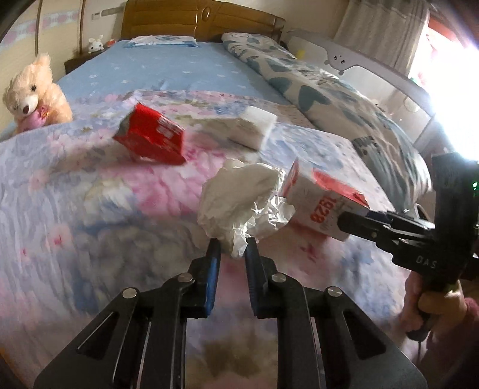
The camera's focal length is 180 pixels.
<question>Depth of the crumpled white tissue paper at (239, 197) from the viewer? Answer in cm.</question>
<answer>Maybe 10.4 centimetres.</answer>
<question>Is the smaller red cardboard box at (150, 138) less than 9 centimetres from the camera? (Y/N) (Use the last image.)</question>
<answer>N</answer>
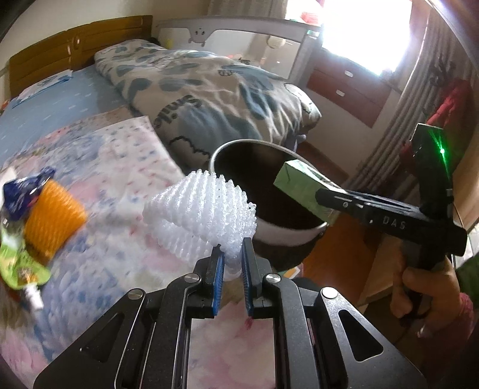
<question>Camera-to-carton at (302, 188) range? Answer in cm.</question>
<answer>It's about 19.4 centimetres away.</answer>
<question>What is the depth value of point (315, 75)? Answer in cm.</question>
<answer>Estimated at 121.1 centimetres.</answer>
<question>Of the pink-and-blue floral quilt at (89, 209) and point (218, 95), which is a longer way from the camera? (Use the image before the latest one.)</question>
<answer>Point (218, 95), by depth.</answer>
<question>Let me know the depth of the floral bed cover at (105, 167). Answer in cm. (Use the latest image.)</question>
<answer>24.0 centimetres or so.</answer>
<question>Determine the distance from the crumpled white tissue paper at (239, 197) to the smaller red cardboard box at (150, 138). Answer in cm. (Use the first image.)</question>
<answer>Around 11.2 centimetres, point to point.</answer>
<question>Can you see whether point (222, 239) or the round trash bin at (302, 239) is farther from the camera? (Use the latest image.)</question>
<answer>Looks like the round trash bin at (302, 239).</answer>
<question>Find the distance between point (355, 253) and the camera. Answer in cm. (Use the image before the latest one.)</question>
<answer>Around 16.9 centimetres.</answer>
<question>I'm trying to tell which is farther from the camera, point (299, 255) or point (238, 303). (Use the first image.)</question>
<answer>I think point (299, 255).</answer>
